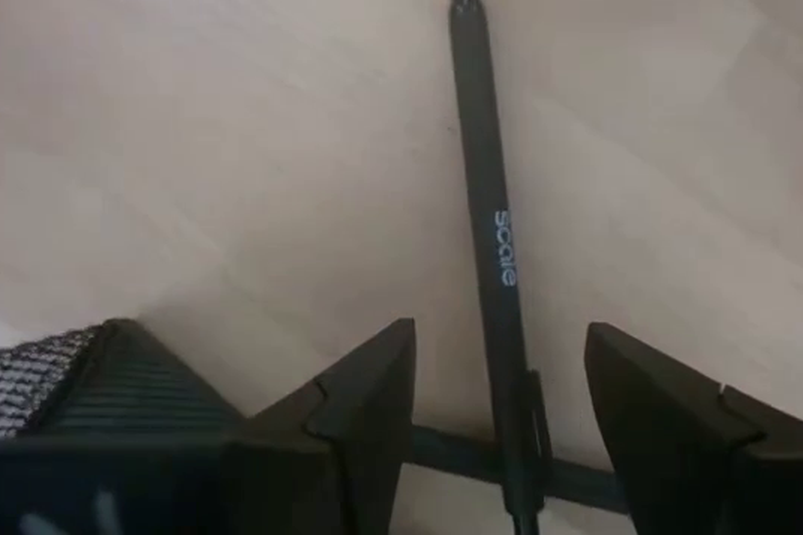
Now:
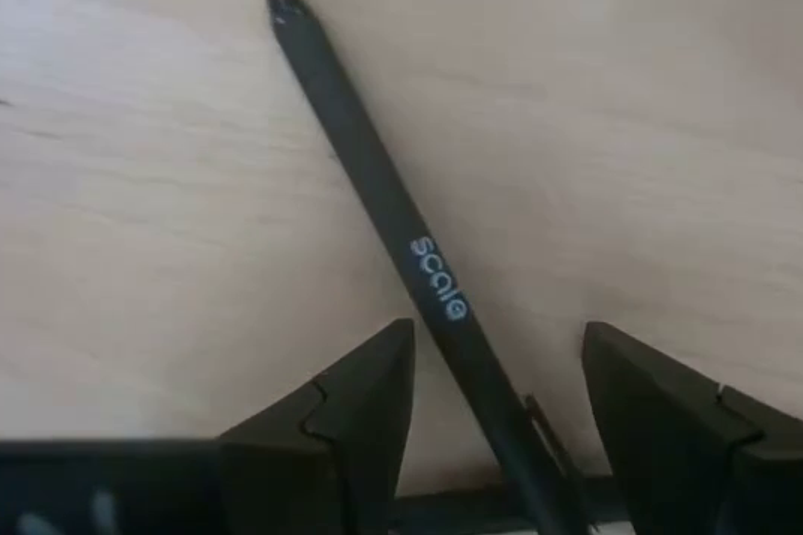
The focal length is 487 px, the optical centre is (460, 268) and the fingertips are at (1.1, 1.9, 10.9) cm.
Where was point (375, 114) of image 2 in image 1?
[499, 110]
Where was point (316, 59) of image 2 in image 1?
[476, 52]
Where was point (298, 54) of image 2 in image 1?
[464, 43]
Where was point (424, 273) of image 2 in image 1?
[496, 241]
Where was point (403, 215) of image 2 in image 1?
[496, 190]
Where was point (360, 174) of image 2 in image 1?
[472, 151]
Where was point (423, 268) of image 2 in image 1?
[496, 237]
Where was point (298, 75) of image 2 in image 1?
[454, 60]
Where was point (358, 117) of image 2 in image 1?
[491, 107]
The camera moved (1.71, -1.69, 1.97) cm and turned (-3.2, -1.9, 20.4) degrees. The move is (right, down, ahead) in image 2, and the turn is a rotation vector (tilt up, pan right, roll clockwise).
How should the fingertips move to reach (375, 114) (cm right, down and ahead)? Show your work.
Match in image 1: (499, 110)
Lens distortion: small
Without the rotation = (499, 110) rotated by (3.2, 1.9, -20.4) degrees = (452, 73)
Disparity in x = 452 - 375 = 77 px
Pixels from centre = 452 - 460 = -8 px
Depth = (focal length * move right - pixels from centre * move ahead) / disparity = (487 * 1.71 - (-8) * 1.97) / 77 = (832.77 - (-15.76)) / 77 = 848.53 / 77 = 11.0 cm
Right of the camera = (x - centre x) * depth / focal length = (375 - 460) * 11.0 / 487 = -1.9 cm
Down from the camera = (y - centre y) * depth / focal length = (114 - 268) * 11.0 / 487 = -3.5 cm
Offset = (right, down, depth) - fingertips = (-1.9, -3.5, 11.0) - (1.1, 1.9, 10.9) = (-3.0, -5.4, 0.1) cm
Would closing now pinch that exact spot? no
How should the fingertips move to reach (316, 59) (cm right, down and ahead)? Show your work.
Match in image 1: (476, 52)
Lens distortion: small
Without the rotation = (476, 52) rotated by (3.2, 1.9, -20.4) degrees = (409, 25)
Disparity in x = 409 - 316 = 93 px
Pixels from centre = 409 - 460 = -51 px
Depth = (focal length * move right - pixels from centre * move ahead) / disparity = (487 * 1.71 - (-51) * 1.97) / 93 = (832.77 - (-100.47)) / 93 = 933.24 / 93 = 10.0 cm
Right of the camera = (x - centre x) * depth / focal length = (316 - 460) * 10.0 / 487 = -3.0 cm
Down from the camera = (y - centre y) * depth / focal length = (59 - 268) * 10.0 / 487 = -4.3 cm
Offset = (right, down, depth) - fingertips = (-3.0, -4.3, 10.0) - (1.1, 1.9, 10.9) = (-4.1, -6.2, -0.9) cm
Would closing now pinch that exact spot? no
